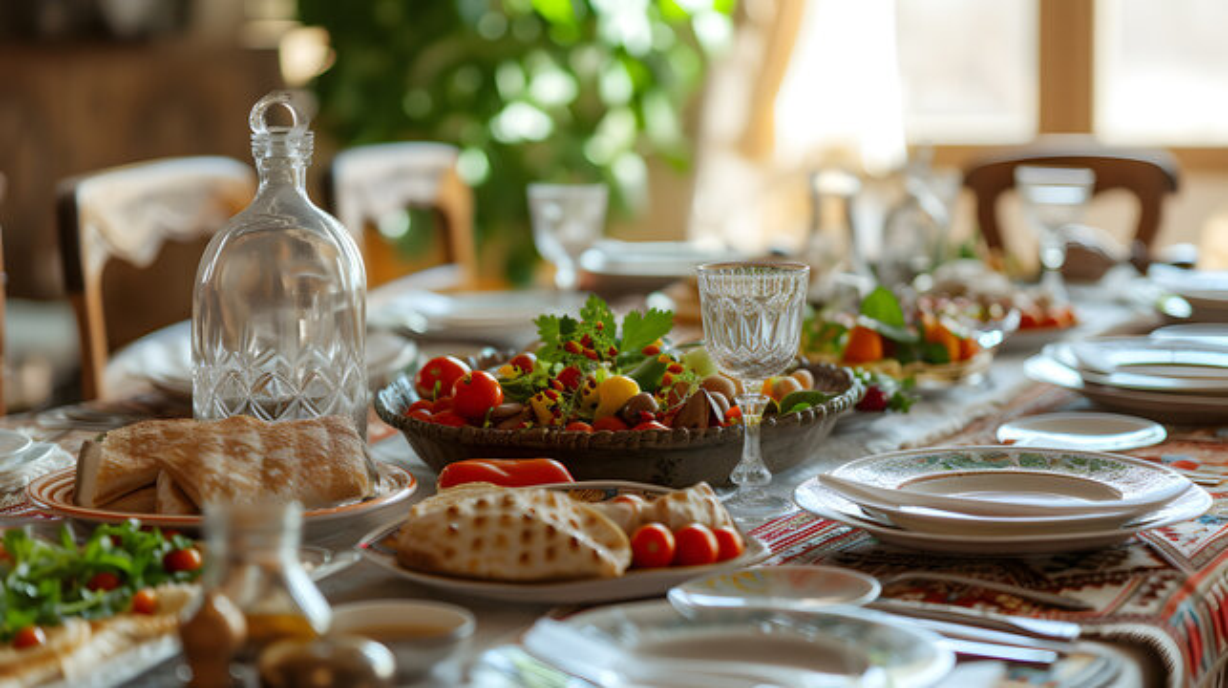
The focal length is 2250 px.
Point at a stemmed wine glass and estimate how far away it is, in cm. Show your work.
Pixel: (753, 356)
Edge pixels: (753, 262), (753, 518)
Apparent span = 518 - 262 = 256 px
Actual span: about 17.9 cm
Distance from the camera = focal length * actual span / apparent span = 2250 * 17.9 / 256 = 157.3 cm
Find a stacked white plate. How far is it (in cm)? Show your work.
Pixel: (1001, 497)
Edge pixels: (795, 497), (1207, 501)
Apparent span = sqrt((1207 - 795)^2 + (501 - 497)^2) = 412 px
Actual span: about 27.6 cm
Distance from the camera = focal length * actual span / apparent span = 2250 * 27.6 / 412 = 150.7 cm
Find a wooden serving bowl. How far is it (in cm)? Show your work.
Pixel: (631, 446)
Edge pixels: (409, 442), (829, 430)
Apparent span = sqrt((829 - 409)^2 + (442 - 430)^2) = 420 px
Actual span: about 30.0 cm
Distance from the camera = focal length * actual span / apparent span = 2250 * 30.0 / 420 = 160.7 cm
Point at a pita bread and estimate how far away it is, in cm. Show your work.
Pixel: (512, 536)
Edge pixels: (400, 532), (629, 543)
Apparent span = sqrt((629 - 400)^2 + (543 - 532)^2) = 229 px
Actual span: about 13.9 cm
Distance from the camera = focal length * actual span / apparent span = 2250 * 13.9 / 229 = 136.6 cm
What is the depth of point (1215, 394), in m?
1.92
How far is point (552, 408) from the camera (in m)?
1.65
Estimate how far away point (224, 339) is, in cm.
170.1
